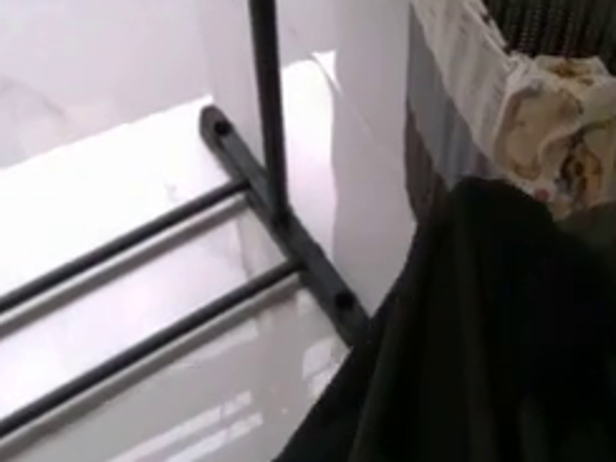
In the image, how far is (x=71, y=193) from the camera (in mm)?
1099

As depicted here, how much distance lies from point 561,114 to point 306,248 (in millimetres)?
493

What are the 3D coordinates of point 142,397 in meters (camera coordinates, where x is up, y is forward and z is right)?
(-0.188, 0.955, -0.184)

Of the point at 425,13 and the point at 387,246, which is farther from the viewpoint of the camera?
the point at 387,246

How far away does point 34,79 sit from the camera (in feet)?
3.915

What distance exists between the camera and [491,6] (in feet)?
3.517

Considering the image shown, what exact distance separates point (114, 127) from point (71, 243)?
185 mm

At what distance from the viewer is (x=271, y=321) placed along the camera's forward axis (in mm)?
1006

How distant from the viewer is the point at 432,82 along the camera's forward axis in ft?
2.804

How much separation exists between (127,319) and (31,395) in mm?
132

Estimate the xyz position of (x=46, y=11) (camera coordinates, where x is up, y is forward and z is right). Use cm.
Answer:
(32.2, 126.2, -38.0)

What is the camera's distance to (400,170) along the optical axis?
3.686 feet

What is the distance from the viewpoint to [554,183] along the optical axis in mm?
605

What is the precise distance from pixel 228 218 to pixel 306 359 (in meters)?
0.220

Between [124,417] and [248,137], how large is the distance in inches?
16.20

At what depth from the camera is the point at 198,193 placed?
1103mm

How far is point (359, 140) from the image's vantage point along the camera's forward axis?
1152mm

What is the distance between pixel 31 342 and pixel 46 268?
0.097 metres

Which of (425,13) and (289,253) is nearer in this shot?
(425,13)

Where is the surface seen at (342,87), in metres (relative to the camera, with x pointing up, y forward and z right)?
(0.208, 1.203, 0.050)
